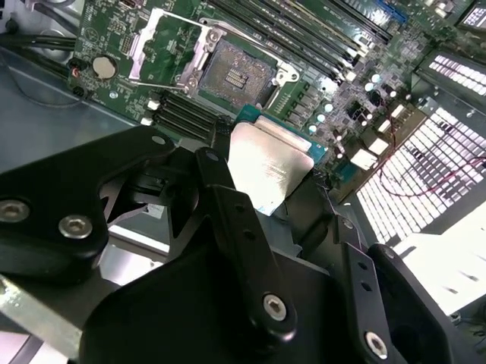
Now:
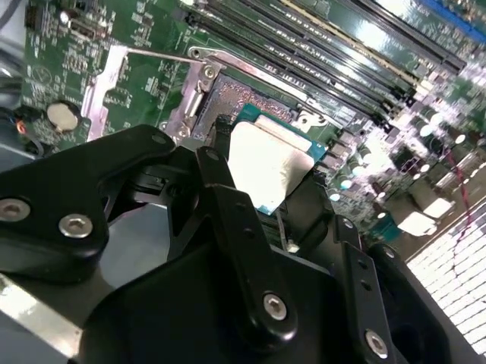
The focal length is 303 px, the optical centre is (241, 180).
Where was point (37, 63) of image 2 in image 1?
[89, 25]
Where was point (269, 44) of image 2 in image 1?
[257, 18]
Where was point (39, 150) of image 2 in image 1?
[84, 93]
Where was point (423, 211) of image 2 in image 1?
[368, 149]
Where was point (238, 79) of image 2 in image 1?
[234, 43]
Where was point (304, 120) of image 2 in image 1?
[281, 76]
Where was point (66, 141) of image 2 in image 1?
[103, 88]
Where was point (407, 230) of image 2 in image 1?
[358, 165]
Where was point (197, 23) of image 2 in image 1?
[206, 0]
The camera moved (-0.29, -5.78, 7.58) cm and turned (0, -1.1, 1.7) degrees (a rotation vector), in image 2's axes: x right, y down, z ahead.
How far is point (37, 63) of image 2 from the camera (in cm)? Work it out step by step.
In image 1: (89, 25)
Lens distortion: small
With the camera's turn undone = (89, 25) rotated by (0, 1.1, -1.7) degrees = (92, 31)
Disparity in x = 92 - 37 = 55 px
Pixels from centre = 92 - 241 = -149 px
Depth = (focal length * move right - pixels from centre * move ahead) / disparity = (303 * (-0.29) - (-149) * 7.58) / 55 = (-87.87 - (-1129.42)) / 55 = 1041.55 / 55 = 18.9 cm
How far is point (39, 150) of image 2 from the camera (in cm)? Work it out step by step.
In image 1: (84, 93)
Lens distortion: small
With the camera's turn undone = (84, 93) rotated by (0, 1.1, -1.7) degrees = (89, 98)
Disparity in y = 98 - 150 = -52 px
Pixels from centre = 98 - 180 = -82 px
Depth = (focal length * move down - pixels from centre * move ahead) / disparity = (303 * (-5.78) - (-82) * 7.58) / (-52) = (-1751.34 - (-621.56)) / (-52) = -1129.78 / (-52) = 21.7 cm
